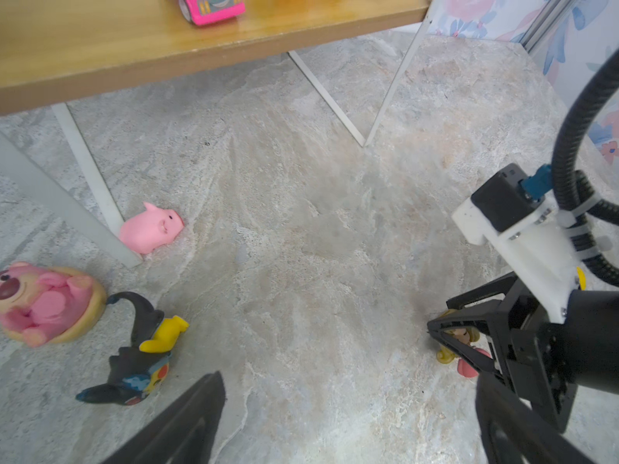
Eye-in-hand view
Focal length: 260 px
Compared with the jaws, is the pink pig at (x=153, y=227) on the left or the right?
Answer:
left
Compared with the jaws, is the white shelf leg at (x=68, y=210) on the left or the right?
Answer:
left
In the gripper's frame of reference, is the white shelf leg at (x=68, y=210) up or down from the jaws' axis, and how much? Measure in m. Number only. Positive means down.
Answer:
-0.034
